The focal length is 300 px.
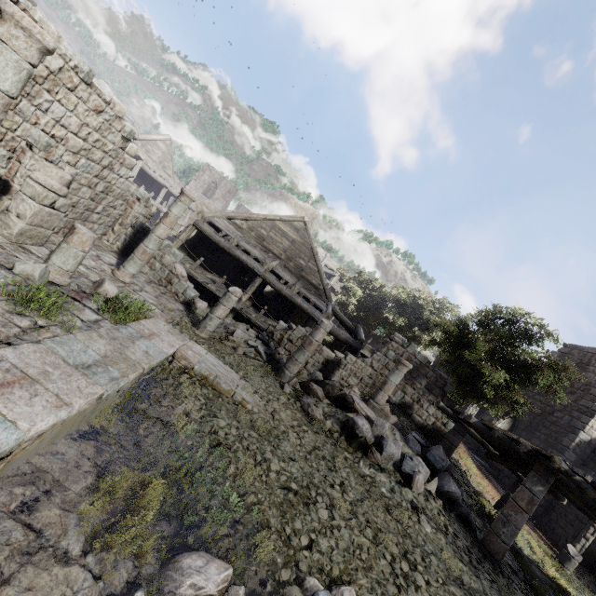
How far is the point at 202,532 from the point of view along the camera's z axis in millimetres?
4324

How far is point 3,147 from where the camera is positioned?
22.8 ft

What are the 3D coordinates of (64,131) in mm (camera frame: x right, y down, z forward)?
(-6250, -4454, 7984)

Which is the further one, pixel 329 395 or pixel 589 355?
pixel 589 355

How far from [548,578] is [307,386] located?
10.6 meters

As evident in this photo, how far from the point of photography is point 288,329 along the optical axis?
14070 millimetres

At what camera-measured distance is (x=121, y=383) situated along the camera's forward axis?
4988mm

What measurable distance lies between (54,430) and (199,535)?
243 centimetres

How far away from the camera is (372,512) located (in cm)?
688

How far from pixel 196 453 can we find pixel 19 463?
2680mm

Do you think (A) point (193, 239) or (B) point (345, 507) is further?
(A) point (193, 239)

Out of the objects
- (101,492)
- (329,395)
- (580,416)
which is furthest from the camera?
(580,416)

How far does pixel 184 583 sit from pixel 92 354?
11.8ft

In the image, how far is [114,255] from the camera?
40.3 ft

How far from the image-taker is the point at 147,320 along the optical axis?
8.23 metres

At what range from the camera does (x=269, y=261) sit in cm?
1672

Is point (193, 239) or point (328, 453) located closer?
point (328, 453)

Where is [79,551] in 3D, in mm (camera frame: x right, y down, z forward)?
(-2316, 2691, 3160)

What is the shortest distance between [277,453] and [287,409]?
2230 millimetres

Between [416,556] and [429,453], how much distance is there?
4.71 metres

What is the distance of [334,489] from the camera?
6.91 meters

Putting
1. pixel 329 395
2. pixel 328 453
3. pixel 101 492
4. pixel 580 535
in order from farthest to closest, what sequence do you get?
pixel 580 535 > pixel 329 395 > pixel 328 453 > pixel 101 492

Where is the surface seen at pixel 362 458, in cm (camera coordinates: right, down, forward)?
(187, 465, 862)
